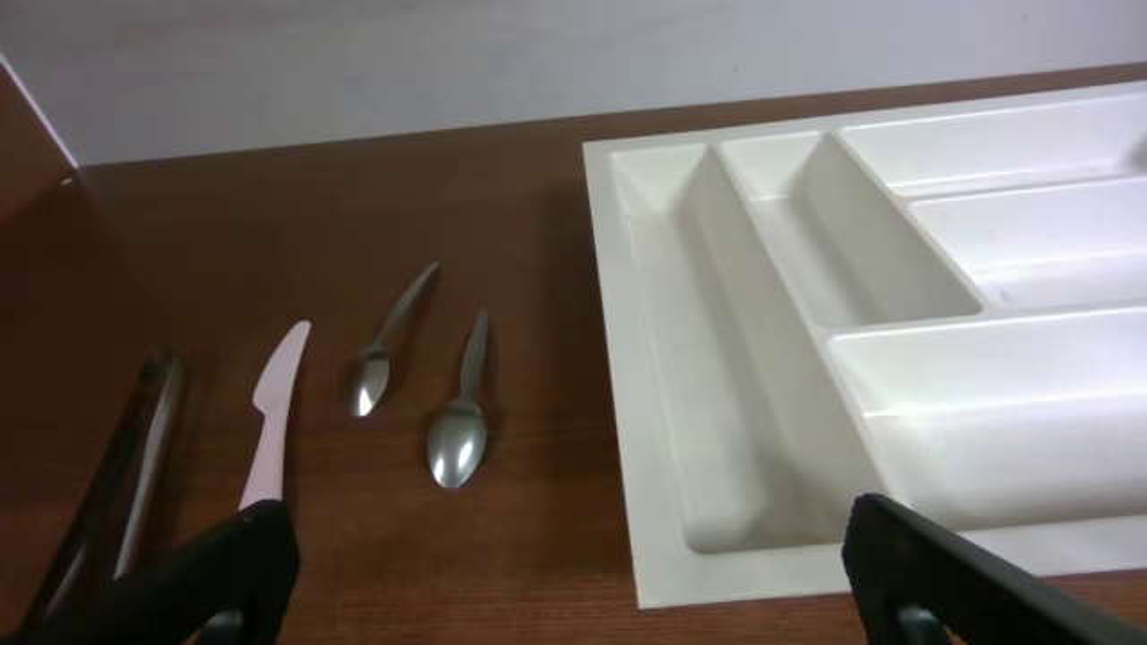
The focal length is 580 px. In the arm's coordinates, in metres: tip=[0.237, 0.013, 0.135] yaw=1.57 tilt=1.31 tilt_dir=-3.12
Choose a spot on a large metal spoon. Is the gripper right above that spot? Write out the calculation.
Large metal spoon: at (456, 445)
Where the gripper would land: below the picture
Gap right in the picture: about -0.068 m
Gap up in the picture: about 0.120 m
Picture right, in the arm's axes = (cos(yaw), sin(yaw)) = (cos(1.57), sin(1.57)) = (0.001, 1.000)
Picture up, in the arm's axes = (-sin(yaw), cos(yaw)) = (-1.000, 0.001)
Move = gap right * picture right + gap up * picture up = -0.068 * (0.001, 1.000) + 0.120 * (-1.000, 0.001) = (-0.120, -0.068) m
Target = tip + move = (0.237, 0.013) + (-0.120, -0.068) = (0.117, -0.055) m
Length of the move = sqrt((-0.120)^2 + (-0.068)^2) = 0.138 m
Lined up (within 0.02 m)? 0.138 >= 0.02, so no
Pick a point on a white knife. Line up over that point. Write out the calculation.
White knife: at (276, 382)
Where the gripper would land: below the picture
Gap right in the picture: about -0.184 m
Gap up in the picture: about 0.179 m
Picture right, in the arm's axes = (cos(yaw), sin(yaw)) = (cos(1.57), sin(1.57)) = (0.001, 1.000)
Picture up, in the arm's axes = (-sin(yaw), cos(yaw)) = (-1.000, 0.001)
Move = gap right * picture right + gap up * picture up = -0.184 * (0.001, 1.000) + 0.179 * (-1.000, 0.001) = (-0.179, -0.184) m
Target = tip + move = (0.237, 0.013) + (-0.179, -0.184) = (0.058, -0.171) m
Length of the move = sqrt((-0.179)^2 + (-0.184)^2) = 0.257 m
Already lined up (within 0.02 m)? 0.257 >= 0.02, so no
